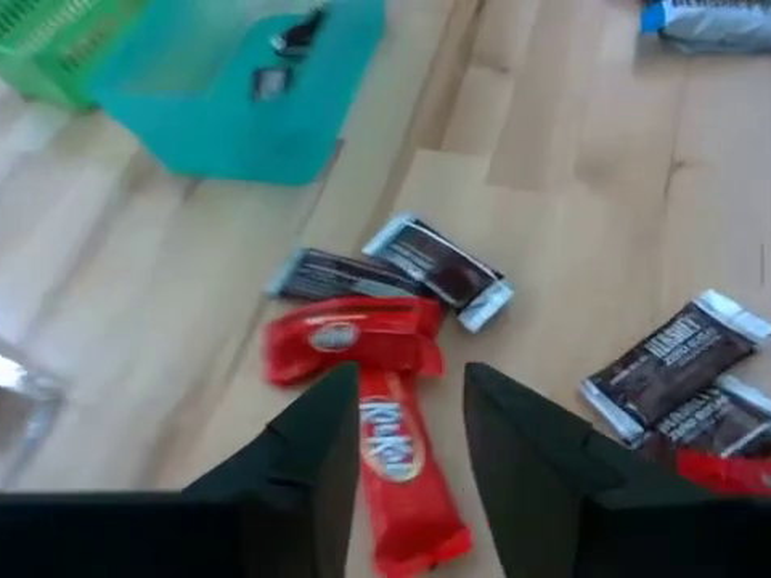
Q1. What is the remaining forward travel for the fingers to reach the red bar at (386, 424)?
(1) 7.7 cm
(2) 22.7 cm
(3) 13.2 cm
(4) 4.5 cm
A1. 1

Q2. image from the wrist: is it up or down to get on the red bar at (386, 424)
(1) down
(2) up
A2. 1

